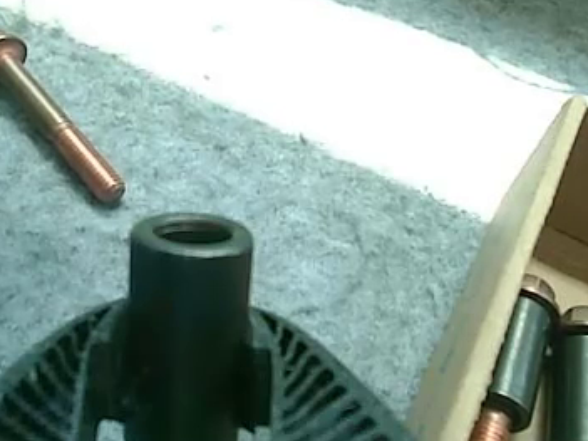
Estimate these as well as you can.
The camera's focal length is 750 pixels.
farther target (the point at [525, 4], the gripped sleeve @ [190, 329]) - the point at [525, 4]
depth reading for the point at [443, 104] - 11.8 inches
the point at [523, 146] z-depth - 11.6 inches
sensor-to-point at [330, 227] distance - 9.8 inches
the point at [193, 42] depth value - 11.4 inches
